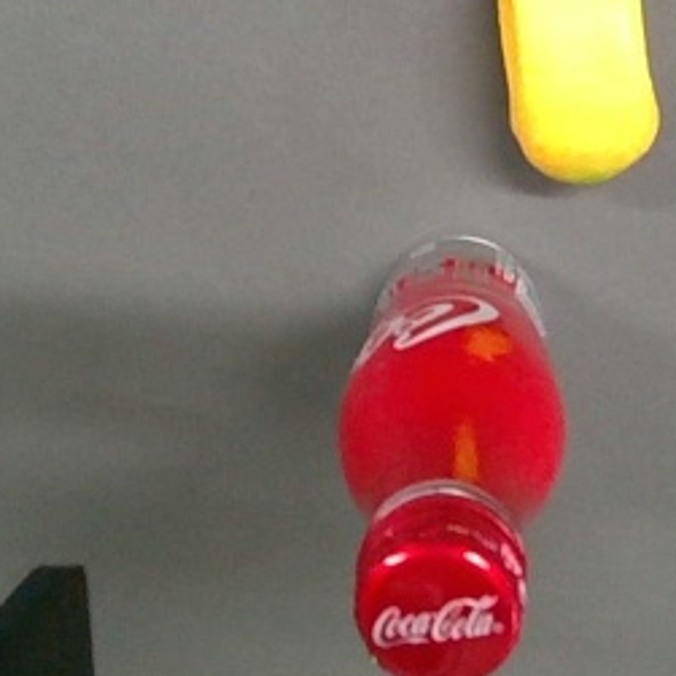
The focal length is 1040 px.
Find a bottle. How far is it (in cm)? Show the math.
Location: (451, 410)
Opposite edges: (343, 461), (561, 461)
Size in pixels = 561 − 343 = 218 px
Real size ≈ 4.5 cm
Depth = focal length × real size ÷ size in pixels = 1040 × 4.5 ÷ 218 = 21.5 cm
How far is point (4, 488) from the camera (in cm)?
35.3
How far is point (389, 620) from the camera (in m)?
0.159
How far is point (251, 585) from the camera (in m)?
0.360
